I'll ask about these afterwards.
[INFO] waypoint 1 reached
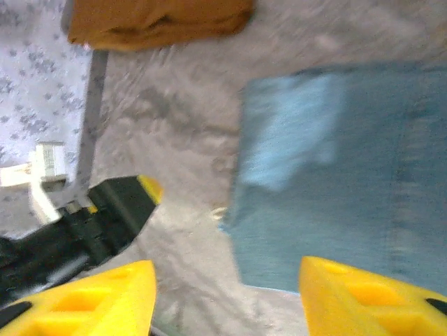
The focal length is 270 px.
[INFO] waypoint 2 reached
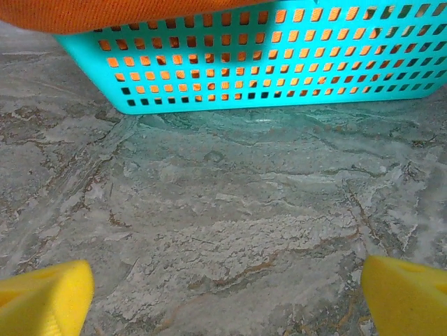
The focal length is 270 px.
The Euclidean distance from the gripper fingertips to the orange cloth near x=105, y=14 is 114 mm.
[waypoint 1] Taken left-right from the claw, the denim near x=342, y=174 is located 118 mm right.
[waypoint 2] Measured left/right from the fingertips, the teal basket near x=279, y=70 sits 39 mm right.
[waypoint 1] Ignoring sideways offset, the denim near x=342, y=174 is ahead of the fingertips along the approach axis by 173 mm.
